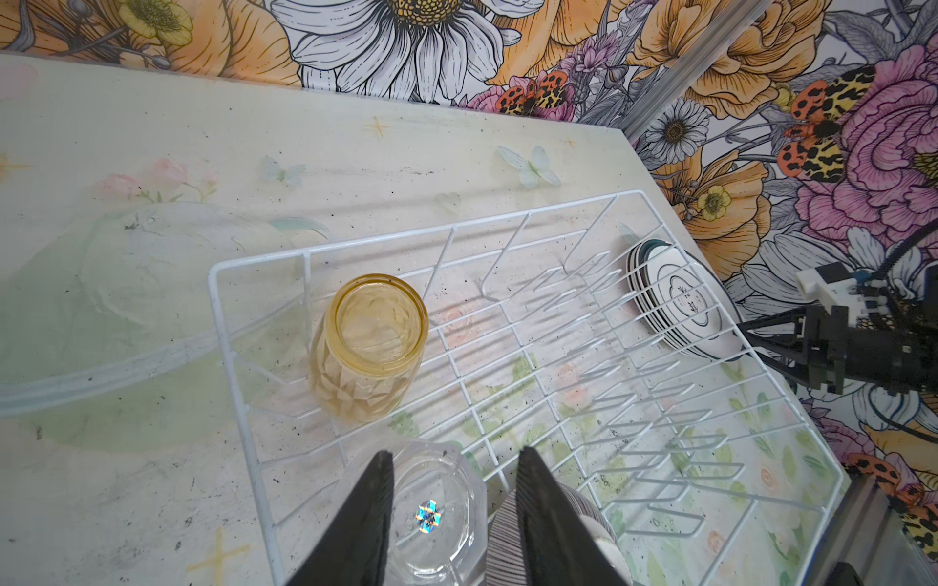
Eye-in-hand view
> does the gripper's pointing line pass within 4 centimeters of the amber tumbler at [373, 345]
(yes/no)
No.
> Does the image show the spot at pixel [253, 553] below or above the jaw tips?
Below.
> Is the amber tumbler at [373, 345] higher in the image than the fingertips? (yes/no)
Yes.
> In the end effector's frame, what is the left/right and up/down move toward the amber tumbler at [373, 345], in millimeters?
47 to the left / 30 down
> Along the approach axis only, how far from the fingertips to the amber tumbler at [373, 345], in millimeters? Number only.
98
